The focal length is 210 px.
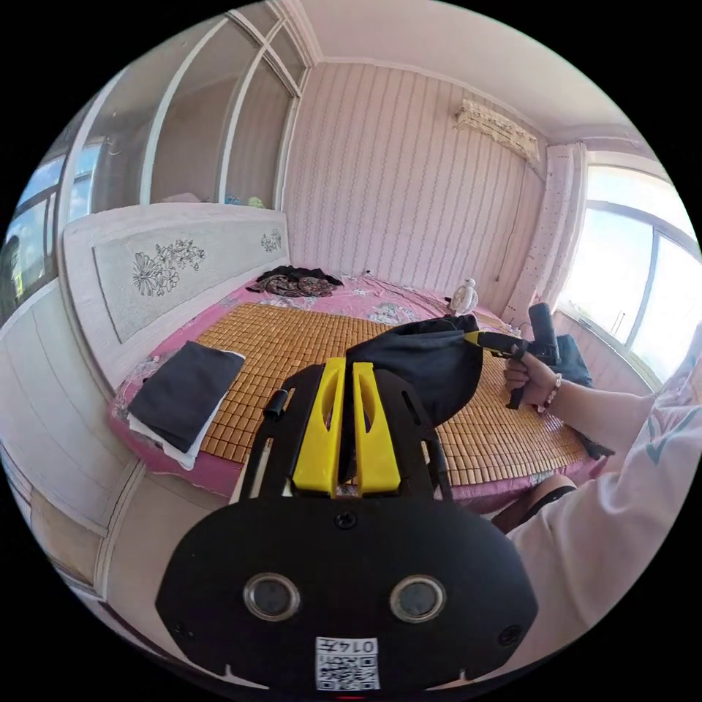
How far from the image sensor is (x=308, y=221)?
1.701m

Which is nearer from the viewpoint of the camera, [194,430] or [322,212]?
[194,430]

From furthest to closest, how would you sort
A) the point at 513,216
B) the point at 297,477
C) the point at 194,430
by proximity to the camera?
the point at 513,216 → the point at 194,430 → the point at 297,477

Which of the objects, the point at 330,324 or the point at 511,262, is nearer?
the point at 330,324

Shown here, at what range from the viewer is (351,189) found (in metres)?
1.515

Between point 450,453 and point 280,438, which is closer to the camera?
point 280,438

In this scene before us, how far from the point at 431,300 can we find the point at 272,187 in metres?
1.817

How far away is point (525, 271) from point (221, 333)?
108.28 inches

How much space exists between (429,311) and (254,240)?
132.3 cm

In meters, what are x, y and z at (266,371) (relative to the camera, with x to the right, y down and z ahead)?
(-0.268, 0.041, 0.597)

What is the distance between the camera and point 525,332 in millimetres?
1536

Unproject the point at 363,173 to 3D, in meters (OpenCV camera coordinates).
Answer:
(0.088, -1.682, 1.424)

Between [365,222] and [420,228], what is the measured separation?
531 millimetres

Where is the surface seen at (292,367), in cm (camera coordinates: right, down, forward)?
(-19.5, 2.8, 63.6)

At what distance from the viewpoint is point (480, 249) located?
172.9 cm

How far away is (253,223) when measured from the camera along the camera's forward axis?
110.9 cm

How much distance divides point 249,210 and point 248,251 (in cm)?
28.4

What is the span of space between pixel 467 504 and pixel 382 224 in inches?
82.54

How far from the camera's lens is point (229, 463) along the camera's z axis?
1.171ft

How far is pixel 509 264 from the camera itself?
5.741ft

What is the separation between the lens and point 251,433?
419 mm

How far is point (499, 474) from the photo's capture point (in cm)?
40.6

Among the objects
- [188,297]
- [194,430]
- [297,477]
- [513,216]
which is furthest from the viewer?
[513,216]
